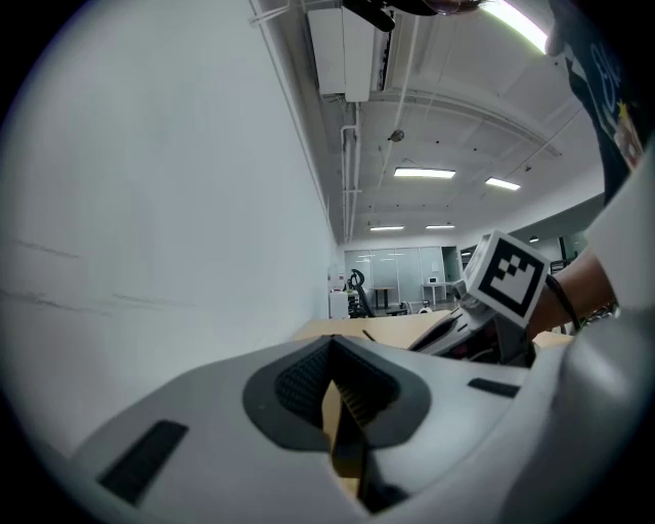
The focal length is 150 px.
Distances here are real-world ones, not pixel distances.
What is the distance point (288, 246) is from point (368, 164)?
9.972 feet

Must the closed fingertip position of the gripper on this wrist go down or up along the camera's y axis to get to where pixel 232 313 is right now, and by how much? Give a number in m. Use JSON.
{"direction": "down", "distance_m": 0.081}

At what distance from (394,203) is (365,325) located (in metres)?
4.729

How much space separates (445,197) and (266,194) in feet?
17.869

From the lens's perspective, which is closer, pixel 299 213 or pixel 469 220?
pixel 299 213

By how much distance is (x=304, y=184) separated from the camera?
1132mm

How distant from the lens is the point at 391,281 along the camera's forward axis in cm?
506.7

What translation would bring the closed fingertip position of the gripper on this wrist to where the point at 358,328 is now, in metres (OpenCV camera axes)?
(0.157, 0.310, 0.684)

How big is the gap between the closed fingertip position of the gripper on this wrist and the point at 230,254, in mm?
370

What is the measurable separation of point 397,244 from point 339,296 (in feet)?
12.930

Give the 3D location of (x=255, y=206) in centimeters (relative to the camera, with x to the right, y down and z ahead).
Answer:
(-24.8, -18.8, 47.9)

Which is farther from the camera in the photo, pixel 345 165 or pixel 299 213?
pixel 345 165

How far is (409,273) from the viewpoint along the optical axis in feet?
16.482

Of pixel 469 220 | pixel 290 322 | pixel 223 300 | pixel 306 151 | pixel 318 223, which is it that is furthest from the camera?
pixel 469 220

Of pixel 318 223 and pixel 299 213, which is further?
pixel 318 223

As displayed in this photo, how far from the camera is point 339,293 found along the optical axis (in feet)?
7.069

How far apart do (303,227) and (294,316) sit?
2.037 feet

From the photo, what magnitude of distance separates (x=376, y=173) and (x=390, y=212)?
2.334 m

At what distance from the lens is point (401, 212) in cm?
513.6

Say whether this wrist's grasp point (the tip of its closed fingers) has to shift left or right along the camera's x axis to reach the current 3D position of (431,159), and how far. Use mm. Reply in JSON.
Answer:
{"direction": "right", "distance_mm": 2160}

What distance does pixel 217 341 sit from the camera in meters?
0.283

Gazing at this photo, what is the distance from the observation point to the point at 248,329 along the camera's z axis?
1.319 ft

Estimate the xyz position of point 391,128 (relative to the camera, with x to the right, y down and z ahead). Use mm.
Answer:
(1027, -2173, 1949)

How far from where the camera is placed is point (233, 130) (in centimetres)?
32.3

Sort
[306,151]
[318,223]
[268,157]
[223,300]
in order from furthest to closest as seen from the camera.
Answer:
[318,223], [306,151], [268,157], [223,300]

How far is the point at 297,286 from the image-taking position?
0.882 m

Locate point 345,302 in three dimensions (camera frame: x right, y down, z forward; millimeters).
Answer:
(241, 583, 2138)
